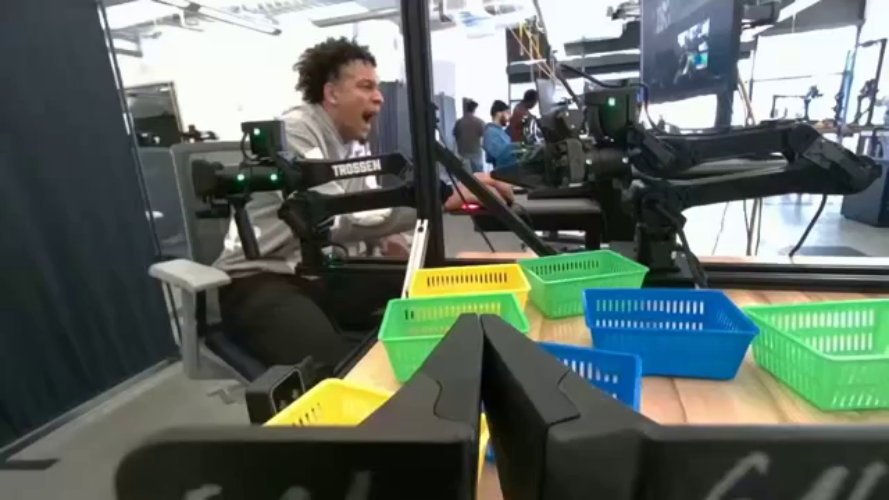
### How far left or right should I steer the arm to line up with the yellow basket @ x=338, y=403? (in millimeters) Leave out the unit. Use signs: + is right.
-92

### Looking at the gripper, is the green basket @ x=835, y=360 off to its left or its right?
right

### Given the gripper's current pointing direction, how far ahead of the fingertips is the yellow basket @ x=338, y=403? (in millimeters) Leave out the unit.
196

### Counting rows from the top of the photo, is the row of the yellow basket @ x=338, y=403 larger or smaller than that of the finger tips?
Larger

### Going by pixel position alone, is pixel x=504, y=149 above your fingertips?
Yes

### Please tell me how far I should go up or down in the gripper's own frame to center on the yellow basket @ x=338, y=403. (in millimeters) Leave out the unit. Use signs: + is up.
-181

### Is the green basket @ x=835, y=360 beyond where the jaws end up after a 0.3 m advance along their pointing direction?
No

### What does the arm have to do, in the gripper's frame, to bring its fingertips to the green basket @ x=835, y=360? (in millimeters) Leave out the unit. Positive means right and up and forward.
306, -150, 210

